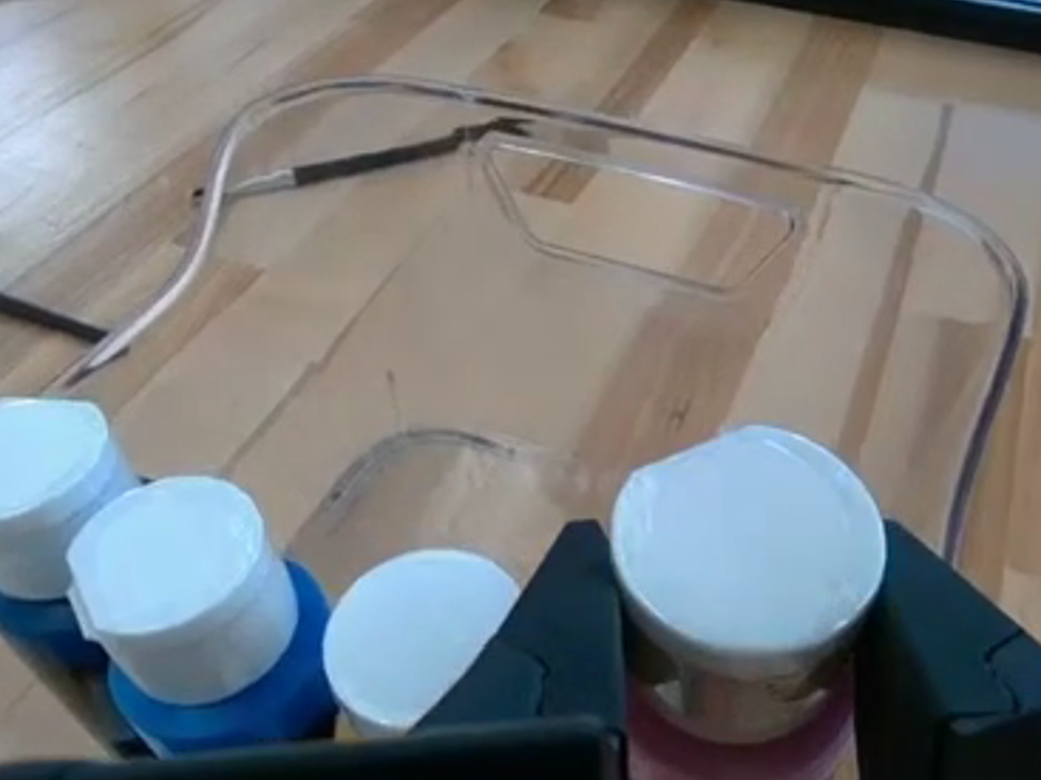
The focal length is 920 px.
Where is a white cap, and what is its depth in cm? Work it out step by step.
Position in the image: (185, 594)
Endpoints: (133, 491), (228, 694)
Apparent size = sqrt((228 - 133)^2 + (694 - 491)^2) = 224 px
Actual size ≈ 3.3 cm
Depth = focal length * actual size / apparent size = 920 * 3.3 / 224 = 13.6 cm
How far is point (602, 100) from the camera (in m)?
0.43
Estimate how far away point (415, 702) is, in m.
0.12
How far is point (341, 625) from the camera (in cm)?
12.2
